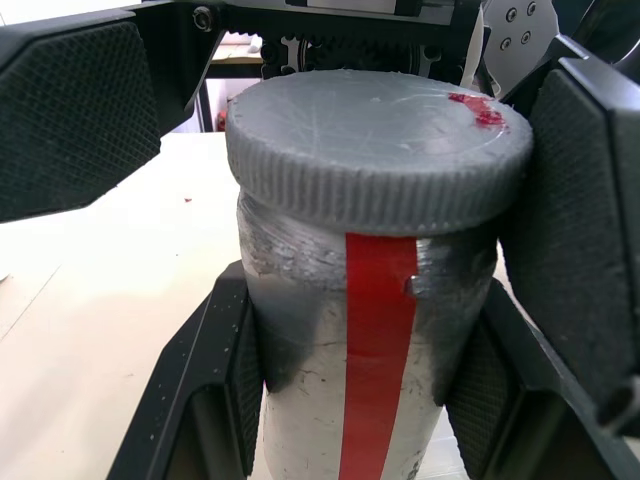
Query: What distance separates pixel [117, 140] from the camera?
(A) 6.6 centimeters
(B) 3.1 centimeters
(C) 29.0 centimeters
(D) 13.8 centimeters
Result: A
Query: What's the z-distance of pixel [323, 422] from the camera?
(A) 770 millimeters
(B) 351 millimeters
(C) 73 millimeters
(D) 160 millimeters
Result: C
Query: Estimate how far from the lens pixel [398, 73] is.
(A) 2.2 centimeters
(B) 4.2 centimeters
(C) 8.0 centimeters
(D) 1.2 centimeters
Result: C
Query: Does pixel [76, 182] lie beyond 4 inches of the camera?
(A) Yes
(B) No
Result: B
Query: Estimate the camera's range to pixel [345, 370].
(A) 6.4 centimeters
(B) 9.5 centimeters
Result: A
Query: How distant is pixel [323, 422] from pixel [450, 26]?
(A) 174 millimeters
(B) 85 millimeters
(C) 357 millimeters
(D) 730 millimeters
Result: B
